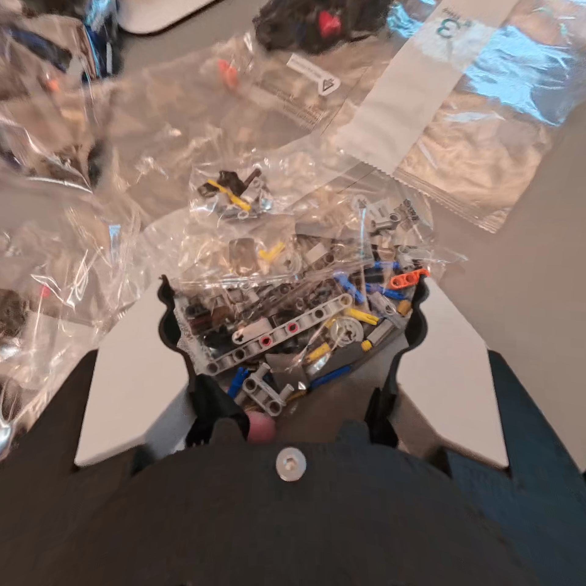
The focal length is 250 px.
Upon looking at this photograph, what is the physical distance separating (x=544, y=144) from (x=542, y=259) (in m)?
0.085

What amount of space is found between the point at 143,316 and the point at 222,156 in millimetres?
132

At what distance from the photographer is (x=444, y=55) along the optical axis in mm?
159

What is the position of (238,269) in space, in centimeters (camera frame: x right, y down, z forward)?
(-3.4, -1.4, 15.4)

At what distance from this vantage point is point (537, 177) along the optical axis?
6.44 inches

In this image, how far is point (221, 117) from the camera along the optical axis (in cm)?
18.1

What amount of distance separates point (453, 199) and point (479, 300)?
0.224ft

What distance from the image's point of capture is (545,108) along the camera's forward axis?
17.4 cm

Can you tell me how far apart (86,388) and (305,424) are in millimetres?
104

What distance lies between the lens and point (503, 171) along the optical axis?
0.543 ft

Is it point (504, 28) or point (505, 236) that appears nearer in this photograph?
point (505, 236)

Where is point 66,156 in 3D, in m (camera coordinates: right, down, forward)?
(-0.156, -0.093, 0.169)

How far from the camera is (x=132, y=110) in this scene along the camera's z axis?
18.6 centimetres

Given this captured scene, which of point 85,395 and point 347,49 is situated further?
point 347,49

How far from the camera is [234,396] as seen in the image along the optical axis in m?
0.135

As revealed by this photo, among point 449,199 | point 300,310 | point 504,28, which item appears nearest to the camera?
point 300,310

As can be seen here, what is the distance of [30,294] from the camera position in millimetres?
155

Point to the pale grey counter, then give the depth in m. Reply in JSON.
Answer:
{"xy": [539, 285], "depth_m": 0.148}
